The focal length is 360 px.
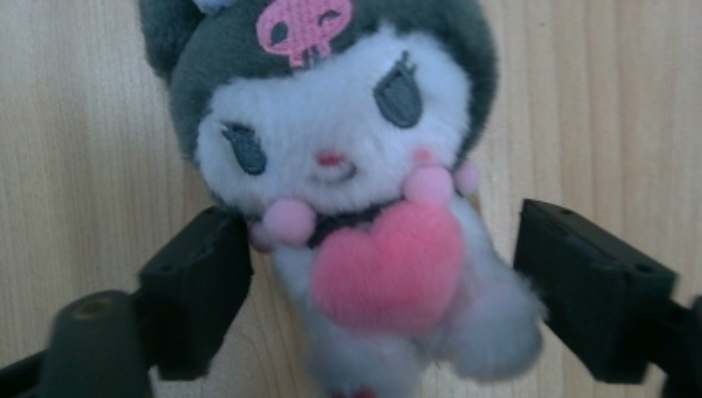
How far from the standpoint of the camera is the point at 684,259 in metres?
0.12

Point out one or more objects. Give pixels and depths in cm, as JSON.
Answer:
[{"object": "small plush doll", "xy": [348, 184], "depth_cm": 6.8}]

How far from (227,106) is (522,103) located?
0.10m

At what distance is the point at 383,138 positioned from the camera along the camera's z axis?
2.60 inches

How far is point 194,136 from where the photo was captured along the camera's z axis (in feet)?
0.24

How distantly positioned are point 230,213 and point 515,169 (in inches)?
3.56

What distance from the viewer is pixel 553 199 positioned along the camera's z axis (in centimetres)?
12.0

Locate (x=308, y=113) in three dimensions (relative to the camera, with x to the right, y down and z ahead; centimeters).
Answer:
(-0.8, -1.5, 6.6)

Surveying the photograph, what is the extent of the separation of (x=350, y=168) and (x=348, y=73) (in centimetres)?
1.7

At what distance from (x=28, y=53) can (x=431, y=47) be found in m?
0.12

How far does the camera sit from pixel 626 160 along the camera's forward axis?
0.12 m

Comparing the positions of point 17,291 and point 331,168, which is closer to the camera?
point 331,168

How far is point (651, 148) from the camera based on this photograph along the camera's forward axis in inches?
4.72

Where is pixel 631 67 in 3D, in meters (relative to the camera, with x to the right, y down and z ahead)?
(0.093, -0.043, 0.118)

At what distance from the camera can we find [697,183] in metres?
0.12

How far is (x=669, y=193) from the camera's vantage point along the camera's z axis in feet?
0.40

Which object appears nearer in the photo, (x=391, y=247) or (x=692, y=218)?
(x=391, y=247)
